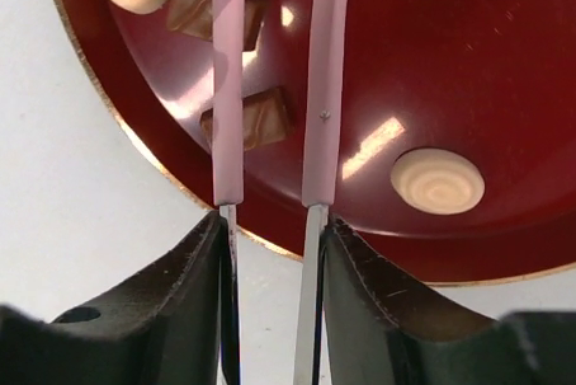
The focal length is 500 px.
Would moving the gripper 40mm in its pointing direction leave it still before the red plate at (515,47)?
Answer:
Yes
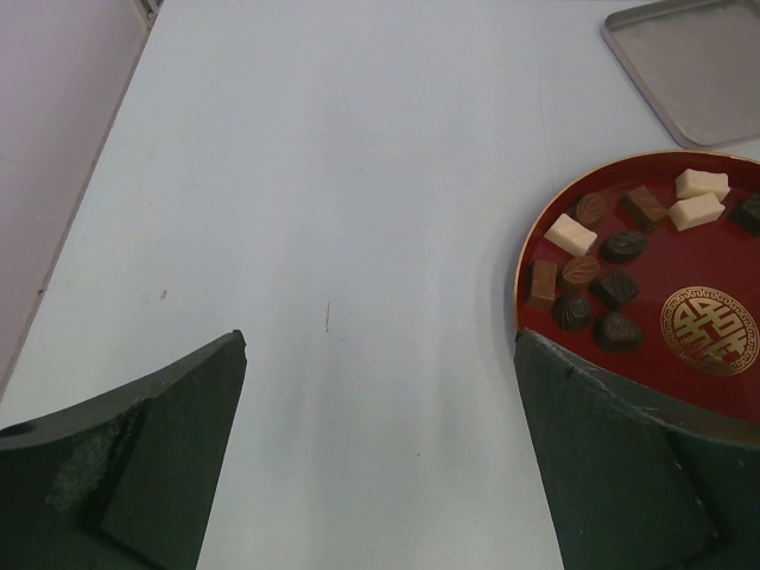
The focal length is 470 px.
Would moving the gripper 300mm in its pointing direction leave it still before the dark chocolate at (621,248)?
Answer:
No
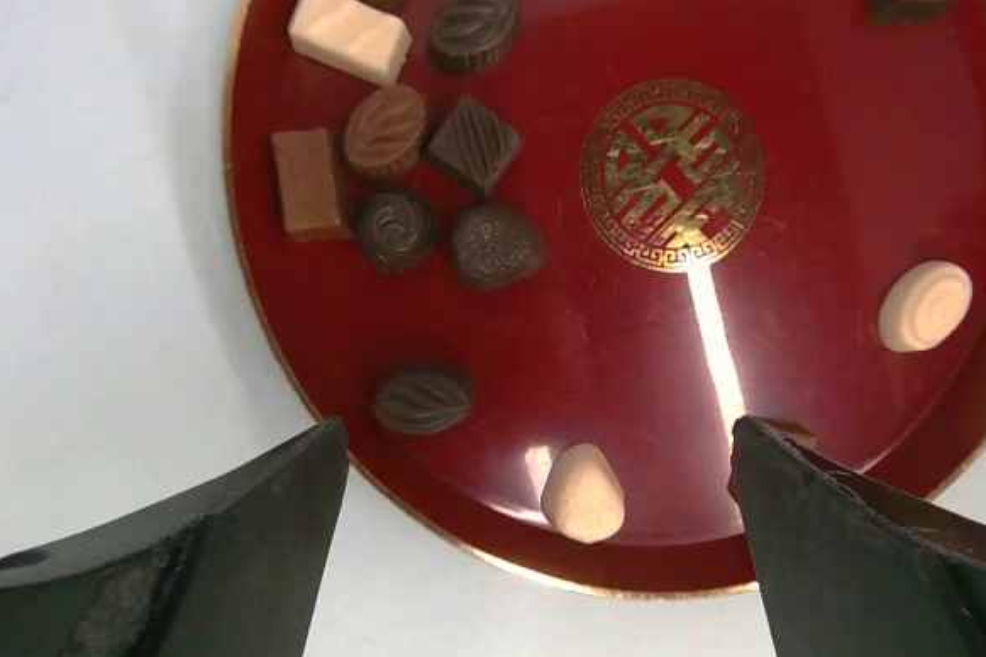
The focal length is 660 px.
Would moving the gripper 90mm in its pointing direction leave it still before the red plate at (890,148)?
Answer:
Yes
